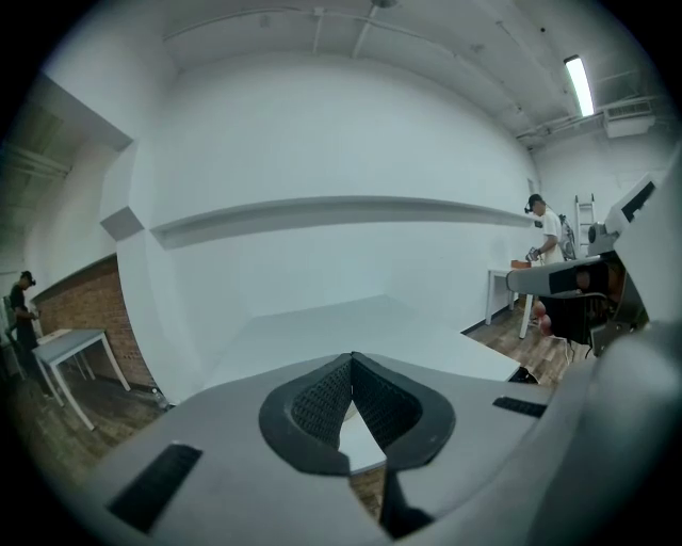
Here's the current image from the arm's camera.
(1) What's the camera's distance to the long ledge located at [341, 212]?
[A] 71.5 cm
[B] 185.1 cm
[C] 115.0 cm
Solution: C
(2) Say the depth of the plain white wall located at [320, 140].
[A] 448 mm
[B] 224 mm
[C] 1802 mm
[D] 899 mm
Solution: D
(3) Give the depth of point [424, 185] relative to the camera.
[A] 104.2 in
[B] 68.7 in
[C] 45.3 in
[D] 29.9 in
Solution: C
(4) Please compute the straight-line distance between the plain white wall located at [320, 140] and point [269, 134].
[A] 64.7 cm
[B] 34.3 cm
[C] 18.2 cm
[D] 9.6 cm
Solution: B
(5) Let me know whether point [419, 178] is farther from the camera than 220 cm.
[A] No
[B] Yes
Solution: A
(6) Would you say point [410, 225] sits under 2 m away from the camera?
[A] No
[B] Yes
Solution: B
